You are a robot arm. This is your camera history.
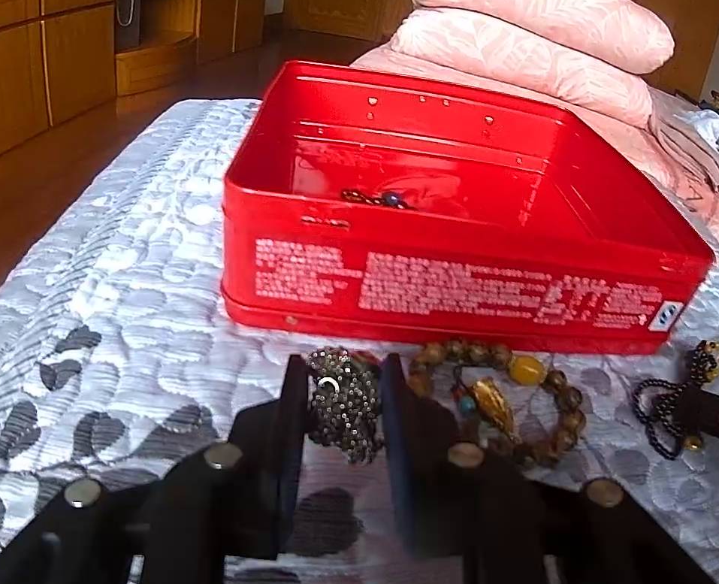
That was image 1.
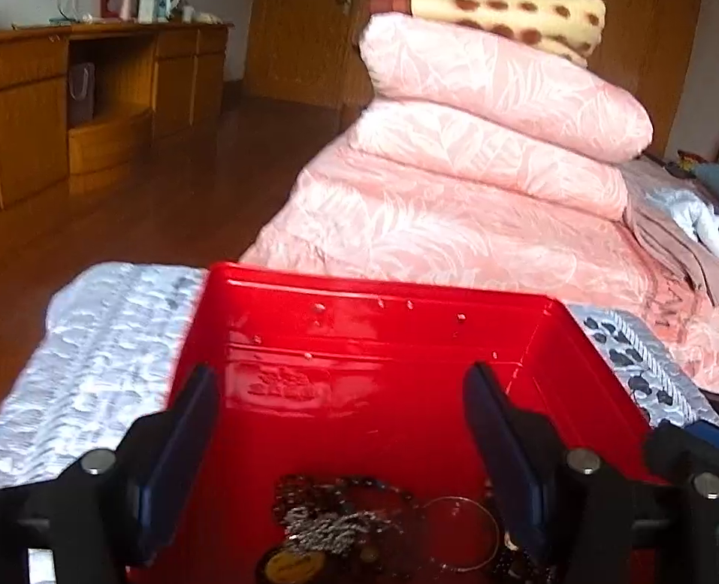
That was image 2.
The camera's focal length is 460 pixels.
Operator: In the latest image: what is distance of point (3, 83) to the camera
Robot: 103.5 cm.
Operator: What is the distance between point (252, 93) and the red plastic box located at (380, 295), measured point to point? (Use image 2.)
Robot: 408.2 cm.
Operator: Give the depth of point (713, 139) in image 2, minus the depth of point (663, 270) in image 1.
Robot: 206.7 cm.
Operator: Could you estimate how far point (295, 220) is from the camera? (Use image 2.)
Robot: 79.7 cm.
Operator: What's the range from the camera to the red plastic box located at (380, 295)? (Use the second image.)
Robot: 30.6 cm.
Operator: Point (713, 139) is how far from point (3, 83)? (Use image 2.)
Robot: 371.5 cm.
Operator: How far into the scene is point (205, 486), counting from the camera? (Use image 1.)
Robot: 6.7 cm.
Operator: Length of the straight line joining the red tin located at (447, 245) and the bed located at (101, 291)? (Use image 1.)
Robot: 16.3 cm.
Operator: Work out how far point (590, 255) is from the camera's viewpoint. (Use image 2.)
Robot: 77.9 cm.
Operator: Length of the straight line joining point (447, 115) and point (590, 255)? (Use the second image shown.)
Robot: 40.0 cm.
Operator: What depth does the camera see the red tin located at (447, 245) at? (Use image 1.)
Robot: 17.4 cm.
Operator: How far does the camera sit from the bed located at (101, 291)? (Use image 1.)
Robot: 20.1 cm.
